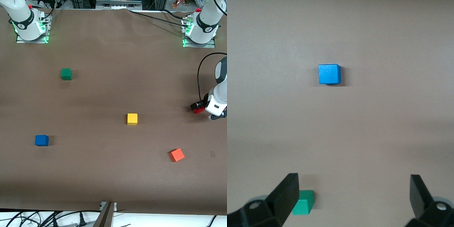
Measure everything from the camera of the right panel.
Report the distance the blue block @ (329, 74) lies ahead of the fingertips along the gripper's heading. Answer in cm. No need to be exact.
34
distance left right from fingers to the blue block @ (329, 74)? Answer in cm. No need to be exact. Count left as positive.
9
